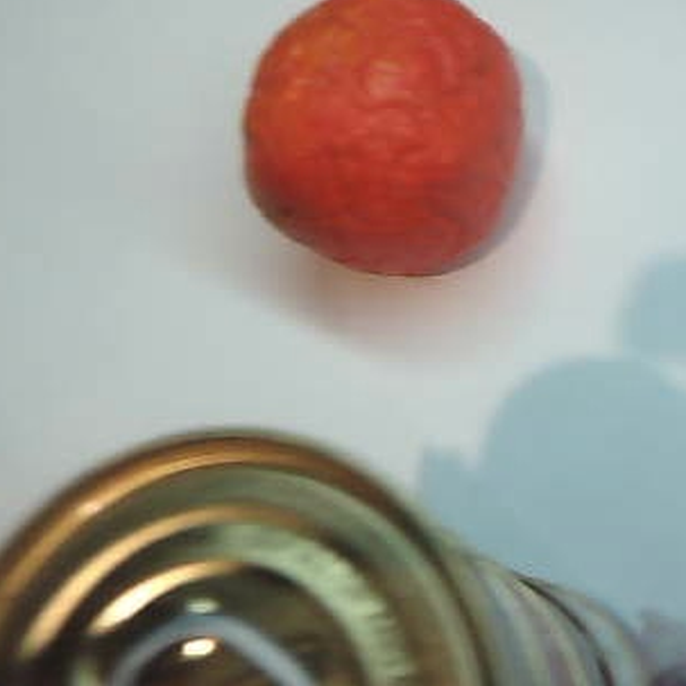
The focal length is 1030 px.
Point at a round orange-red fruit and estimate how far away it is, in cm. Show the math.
Pixel: (381, 121)
Edges: (255, 82), (517, 169)
Apparent size = √((517 - 255)² + (169 - 82)²) = 276 px
Actual size ≈ 6.8 cm
Depth = focal length × actual size / apparent size = 1030 × 6.8 / 276 = 25.4 cm
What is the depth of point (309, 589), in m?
0.090
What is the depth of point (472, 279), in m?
0.285
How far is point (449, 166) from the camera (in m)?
0.237
